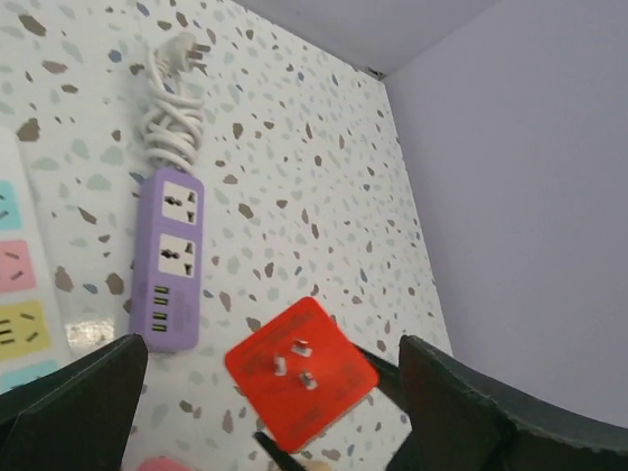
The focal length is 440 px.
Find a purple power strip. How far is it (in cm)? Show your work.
Position in the image: (169, 232)
Edges: (163, 351), (172, 169)
Apparent span = sqrt((172 - 163)^2 + (351 - 169)^2) = 182 px
Actual span ≈ 16.0 cm
Depth = focal length * actual span / apparent span = 440 * 16.0 / 182 = 38.7 cm
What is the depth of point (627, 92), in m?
0.607
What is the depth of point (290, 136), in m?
0.583
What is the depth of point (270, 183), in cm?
53.1
